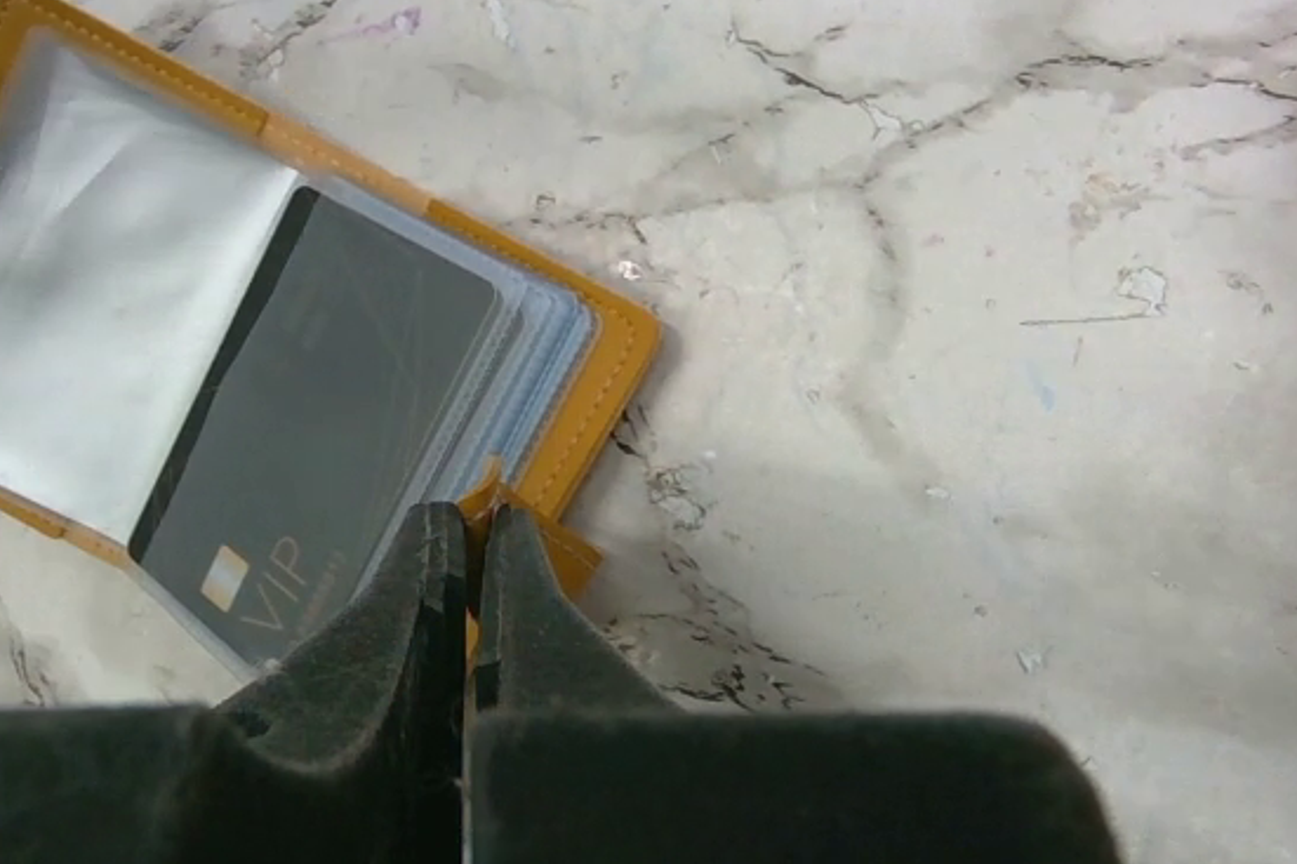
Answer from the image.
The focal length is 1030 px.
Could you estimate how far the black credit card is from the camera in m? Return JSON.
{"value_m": 0.190}

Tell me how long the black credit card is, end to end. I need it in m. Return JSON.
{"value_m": 0.085}

